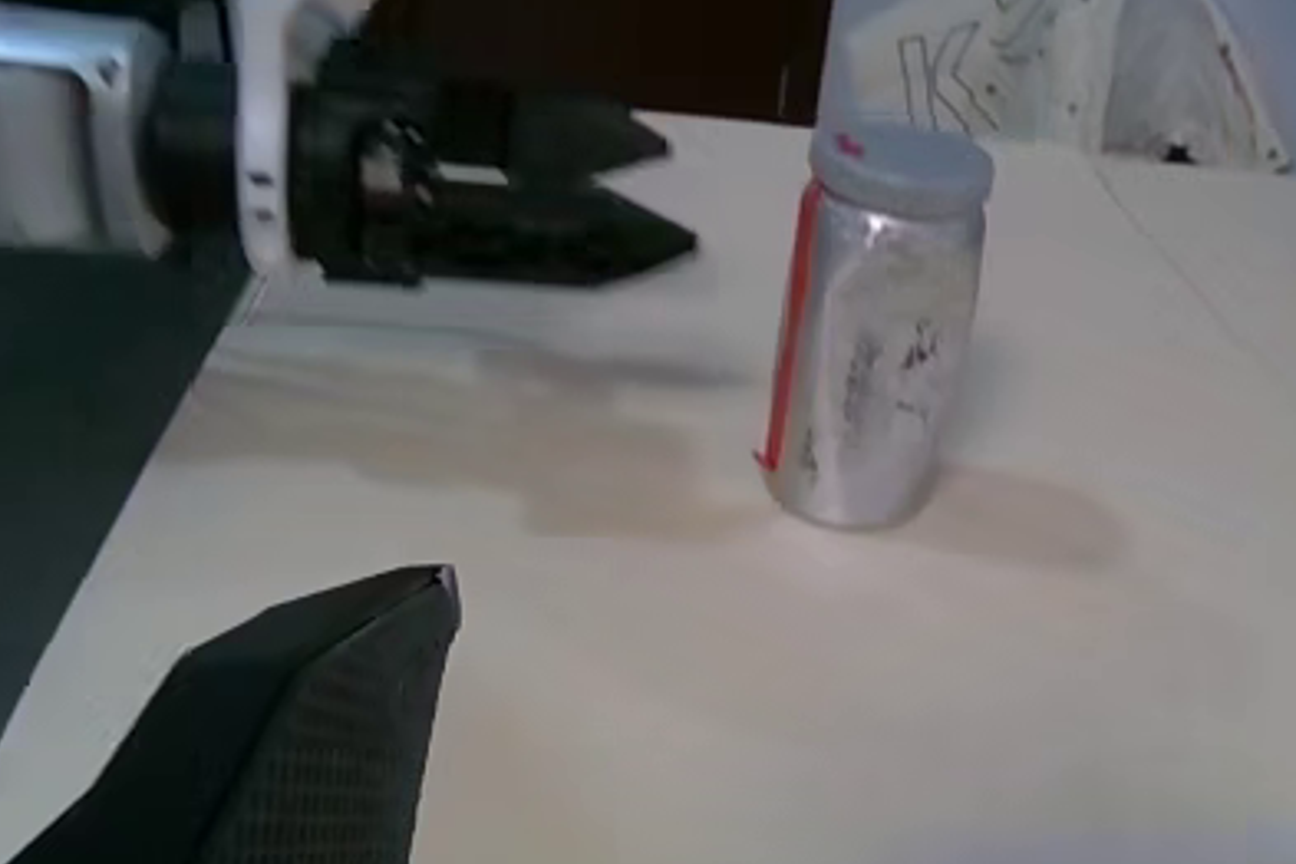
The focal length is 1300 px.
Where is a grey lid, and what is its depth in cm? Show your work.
Location: (895, 169)
Edges: (813, 158), (989, 183)
Size in pixels = √((989 − 813)² + (183 − 158)²) = 178 px
True size ≈ 4.7 cm
Distance from the camera = focal length × true size ÷ size in pixels = 1300 × 4.7 ÷ 178 = 34.3 cm
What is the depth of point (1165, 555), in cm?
40.6
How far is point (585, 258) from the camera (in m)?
0.356
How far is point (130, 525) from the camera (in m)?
0.334
